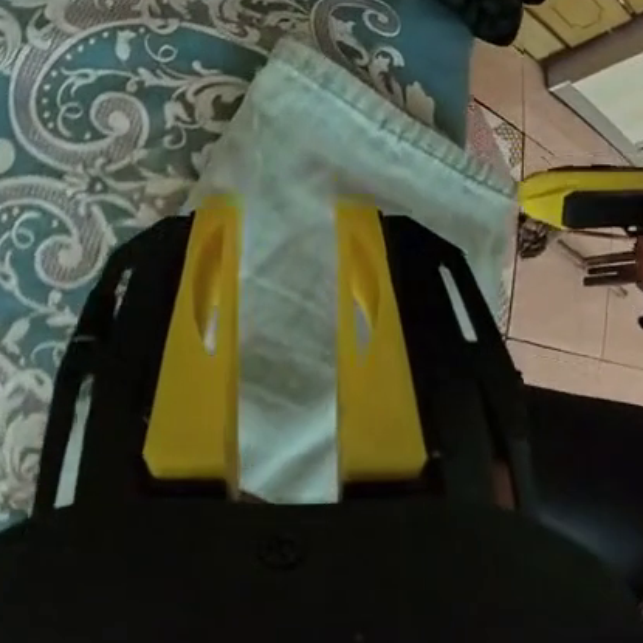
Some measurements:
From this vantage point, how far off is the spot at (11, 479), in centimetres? 27.1 cm
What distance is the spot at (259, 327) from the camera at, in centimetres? 34.9 cm
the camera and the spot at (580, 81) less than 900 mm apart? nope
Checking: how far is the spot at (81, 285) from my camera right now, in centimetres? 28.5 cm
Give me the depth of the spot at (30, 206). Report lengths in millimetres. 261 mm
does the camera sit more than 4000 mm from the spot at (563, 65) nope
